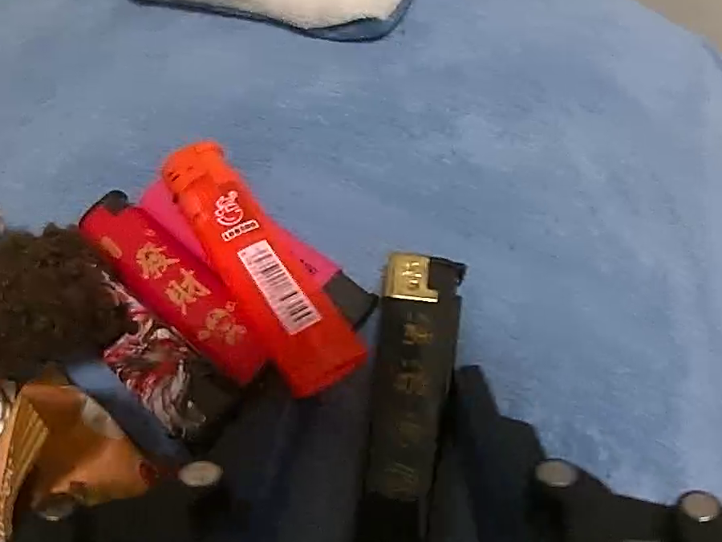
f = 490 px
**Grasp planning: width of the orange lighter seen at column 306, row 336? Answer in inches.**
0.7 in

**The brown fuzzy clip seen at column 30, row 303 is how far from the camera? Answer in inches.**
3.6 in

